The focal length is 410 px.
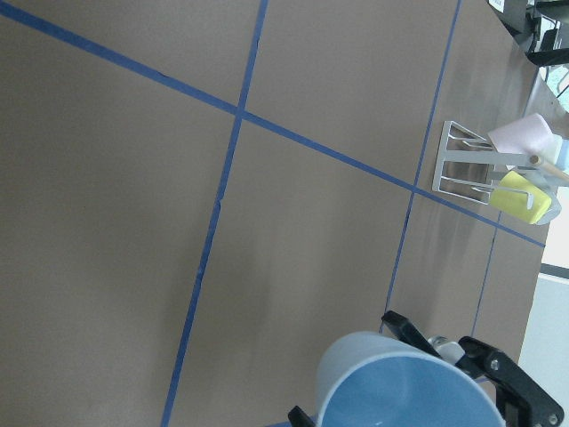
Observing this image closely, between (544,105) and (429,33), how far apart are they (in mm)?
604

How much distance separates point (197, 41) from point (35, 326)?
0.314 meters

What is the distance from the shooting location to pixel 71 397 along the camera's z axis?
39.5 centimetres

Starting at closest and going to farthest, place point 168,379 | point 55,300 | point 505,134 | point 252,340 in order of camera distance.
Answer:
point 55,300 → point 168,379 → point 252,340 → point 505,134

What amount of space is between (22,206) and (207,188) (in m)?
0.178

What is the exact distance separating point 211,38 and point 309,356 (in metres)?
0.451

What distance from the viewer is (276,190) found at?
528 millimetres

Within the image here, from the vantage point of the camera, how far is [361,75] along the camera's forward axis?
600mm

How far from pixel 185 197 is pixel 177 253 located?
60mm

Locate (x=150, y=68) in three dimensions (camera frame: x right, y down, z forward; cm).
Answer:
(-12.9, -14.3, 39.9)

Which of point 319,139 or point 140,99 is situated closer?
point 140,99

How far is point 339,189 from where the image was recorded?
1.989ft

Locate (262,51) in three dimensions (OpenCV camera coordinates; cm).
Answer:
(-2.6, -19.2, 48.1)

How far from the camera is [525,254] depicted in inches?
46.37

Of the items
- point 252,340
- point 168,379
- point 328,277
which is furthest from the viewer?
point 328,277

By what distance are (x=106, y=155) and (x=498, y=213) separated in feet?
3.040

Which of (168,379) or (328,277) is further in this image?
(328,277)

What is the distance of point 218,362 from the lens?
50.6 cm

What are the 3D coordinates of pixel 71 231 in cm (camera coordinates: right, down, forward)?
(-19.3, 1.4, 37.4)

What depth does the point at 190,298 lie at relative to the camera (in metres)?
0.467

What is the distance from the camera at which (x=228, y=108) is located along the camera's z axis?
1.519ft

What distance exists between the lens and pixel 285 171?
532 mm

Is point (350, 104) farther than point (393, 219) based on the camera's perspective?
No
